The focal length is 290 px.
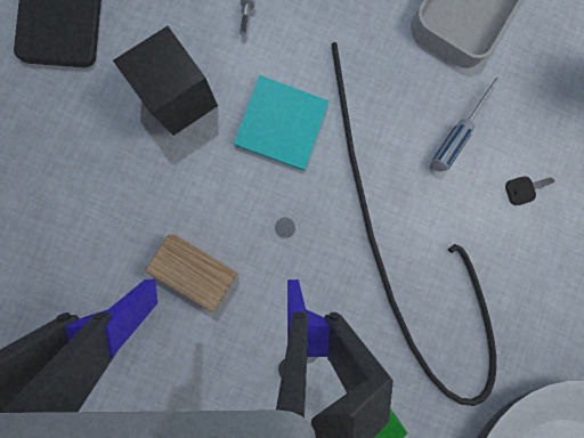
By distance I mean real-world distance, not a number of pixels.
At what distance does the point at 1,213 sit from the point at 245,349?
25.4 centimetres

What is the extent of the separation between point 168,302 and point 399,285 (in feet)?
0.717

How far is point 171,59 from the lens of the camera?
0.760 feet

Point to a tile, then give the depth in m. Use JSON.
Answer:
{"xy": [281, 122], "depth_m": 0.279}

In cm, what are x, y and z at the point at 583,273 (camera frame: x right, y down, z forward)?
(29.2, 5.4, 29.4)

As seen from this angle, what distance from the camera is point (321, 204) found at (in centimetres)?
28.4

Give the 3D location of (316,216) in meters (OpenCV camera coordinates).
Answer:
(0.024, -0.003, 0.283)

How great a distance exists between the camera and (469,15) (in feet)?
0.984

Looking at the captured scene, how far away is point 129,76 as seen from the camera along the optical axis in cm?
22.9

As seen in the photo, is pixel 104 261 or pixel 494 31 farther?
pixel 494 31

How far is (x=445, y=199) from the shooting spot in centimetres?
29.1

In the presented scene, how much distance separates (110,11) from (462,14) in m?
0.350

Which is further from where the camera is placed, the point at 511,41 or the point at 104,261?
the point at 511,41

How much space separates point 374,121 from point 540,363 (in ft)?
0.939

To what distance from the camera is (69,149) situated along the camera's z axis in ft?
0.898

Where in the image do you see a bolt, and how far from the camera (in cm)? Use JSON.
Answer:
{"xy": [246, 9], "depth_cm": 28.0}

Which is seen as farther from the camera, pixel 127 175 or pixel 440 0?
pixel 440 0

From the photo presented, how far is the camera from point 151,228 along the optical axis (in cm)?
27.4

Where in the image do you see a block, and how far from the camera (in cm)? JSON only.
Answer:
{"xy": [191, 272], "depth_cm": 25.2}

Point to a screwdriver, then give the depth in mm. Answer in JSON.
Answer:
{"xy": [457, 137], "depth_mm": 278}

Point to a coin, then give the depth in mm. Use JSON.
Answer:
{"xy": [284, 227], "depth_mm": 278}

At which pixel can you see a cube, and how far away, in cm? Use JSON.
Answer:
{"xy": [167, 81], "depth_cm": 23.0}

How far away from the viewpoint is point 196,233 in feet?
0.905
